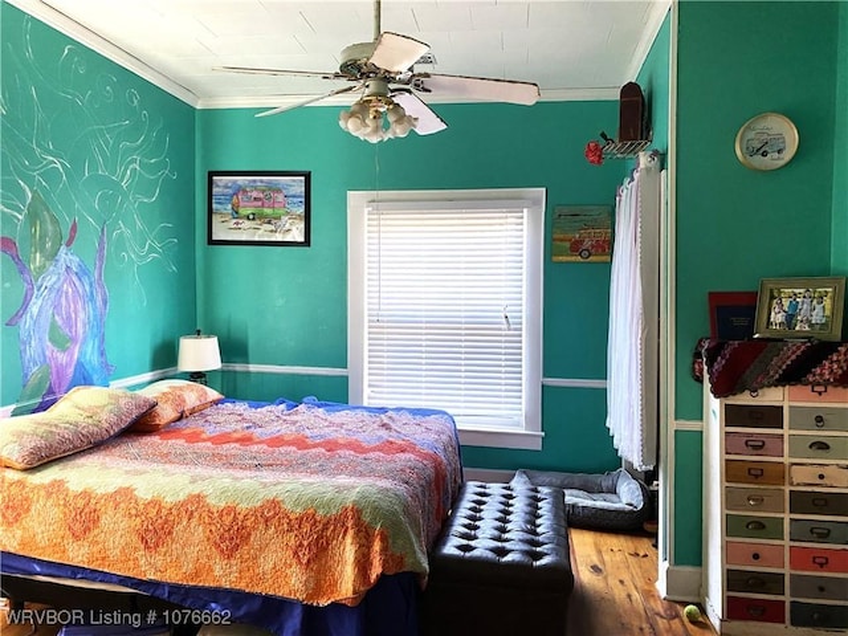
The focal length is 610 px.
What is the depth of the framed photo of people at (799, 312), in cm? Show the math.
Edges: (756, 308), (844, 308)
Real span ≈ 36.7 cm
Apparent span = 844 − 756 = 88 px
Distance = focal length × real span / apparent span = 610 × 36.7 / 88 = 254.4 cm
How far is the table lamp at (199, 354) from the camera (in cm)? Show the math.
Edges: (200, 330), (200, 383)
Real span ≈ 35.0 cm
Apparent span = 383 − 330 = 53 px
Distance = focal length × real span / apparent span = 610 × 35.0 / 53 = 402.8 cm
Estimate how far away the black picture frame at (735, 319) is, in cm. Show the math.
Edges: (708, 314), (755, 314)
Real span ≈ 20.9 cm
Apparent span = 755 − 708 = 47 px
Distance = focal length × real span / apparent span = 610 × 20.9 / 47 = 271.3 cm
